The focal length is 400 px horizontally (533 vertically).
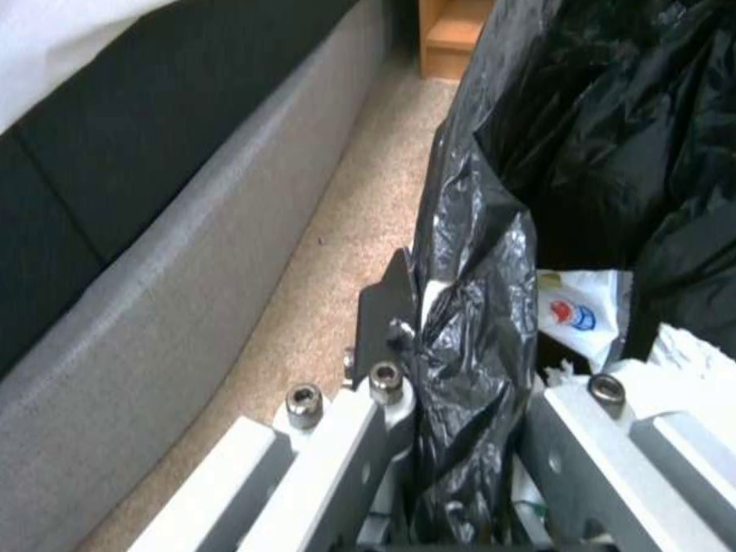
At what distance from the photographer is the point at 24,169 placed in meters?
0.285

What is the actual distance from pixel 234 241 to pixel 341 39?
31.2cm

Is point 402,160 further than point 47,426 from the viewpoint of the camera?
Yes

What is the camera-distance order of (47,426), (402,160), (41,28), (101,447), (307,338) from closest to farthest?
(41,28)
(47,426)
(101,447)
(307,338)
(402,160)

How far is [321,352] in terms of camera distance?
49.9cm

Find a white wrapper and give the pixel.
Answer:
(581,318)

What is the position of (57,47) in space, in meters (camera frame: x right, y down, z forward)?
(-0.217, -0.120, 0.272)

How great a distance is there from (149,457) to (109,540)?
70 mm

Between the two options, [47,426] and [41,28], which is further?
[47,426]

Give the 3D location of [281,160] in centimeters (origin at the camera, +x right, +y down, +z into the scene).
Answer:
(-11.4, -11.3, 51.5)

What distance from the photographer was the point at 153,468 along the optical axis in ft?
1.458

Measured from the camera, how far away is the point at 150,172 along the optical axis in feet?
1.230

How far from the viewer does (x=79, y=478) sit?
0.374 meters

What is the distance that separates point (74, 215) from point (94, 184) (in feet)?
0.082

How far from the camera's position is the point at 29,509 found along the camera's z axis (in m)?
0.348

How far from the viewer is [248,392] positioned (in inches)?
18.96

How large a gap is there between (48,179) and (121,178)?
5.8cm

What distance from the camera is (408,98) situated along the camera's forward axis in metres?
0.804
